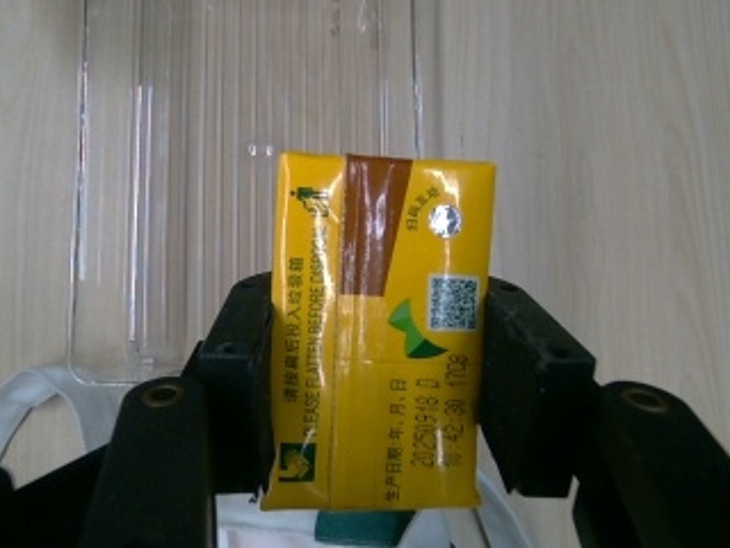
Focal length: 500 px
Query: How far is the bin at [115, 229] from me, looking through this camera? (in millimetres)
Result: ~279 millimetres.
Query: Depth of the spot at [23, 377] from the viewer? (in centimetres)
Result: ~24.3 centimetres.
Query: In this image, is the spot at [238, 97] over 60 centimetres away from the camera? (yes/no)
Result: No.
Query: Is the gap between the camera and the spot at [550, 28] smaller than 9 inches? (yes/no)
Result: No.
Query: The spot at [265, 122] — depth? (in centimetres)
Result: ~30.0 centimetres.
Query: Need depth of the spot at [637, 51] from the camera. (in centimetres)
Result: ~34.8 centimetres.
